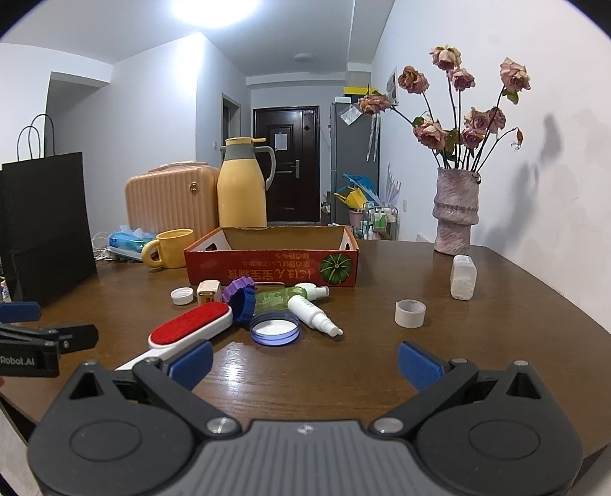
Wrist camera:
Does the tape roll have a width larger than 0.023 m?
yes
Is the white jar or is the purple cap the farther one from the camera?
the white jar
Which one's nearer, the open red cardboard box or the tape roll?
the tape roll
